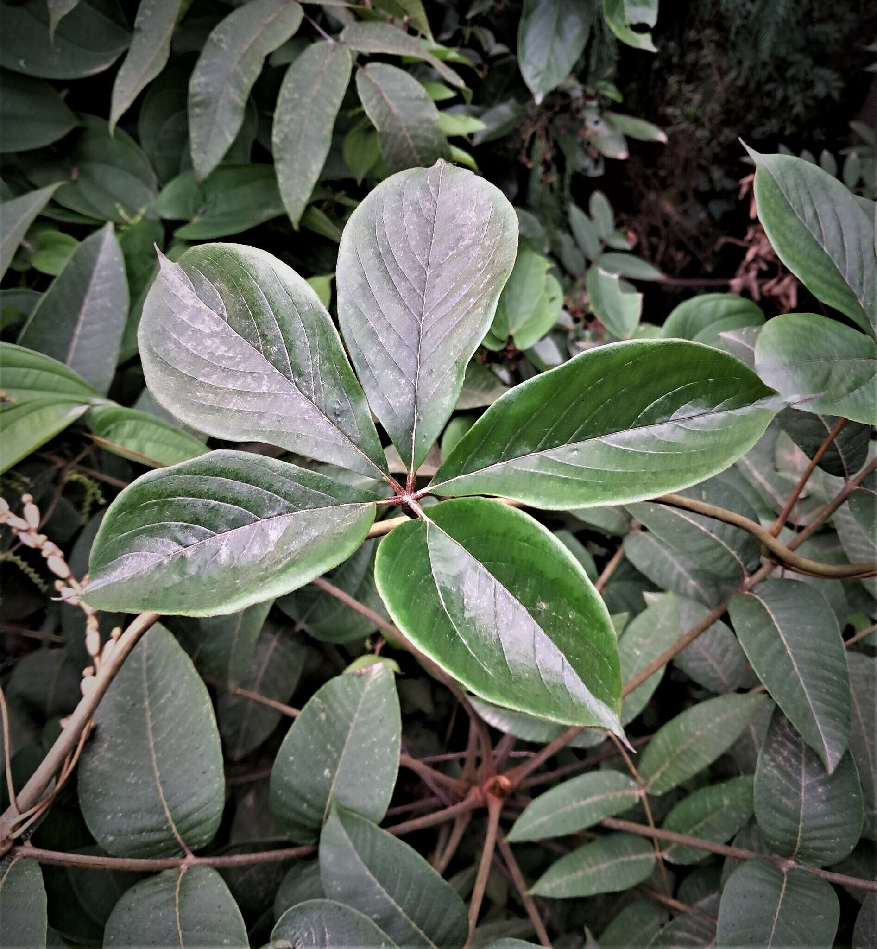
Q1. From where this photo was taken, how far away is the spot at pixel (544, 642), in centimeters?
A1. 18.6

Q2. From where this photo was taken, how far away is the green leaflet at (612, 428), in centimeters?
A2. 20.6

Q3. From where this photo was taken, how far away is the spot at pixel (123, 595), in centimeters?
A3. 18.8

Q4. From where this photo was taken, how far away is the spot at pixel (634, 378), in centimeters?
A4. 20.2

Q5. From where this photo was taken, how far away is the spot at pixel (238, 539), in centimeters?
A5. 20.1

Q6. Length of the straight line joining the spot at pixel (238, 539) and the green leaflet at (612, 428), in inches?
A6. 4.5

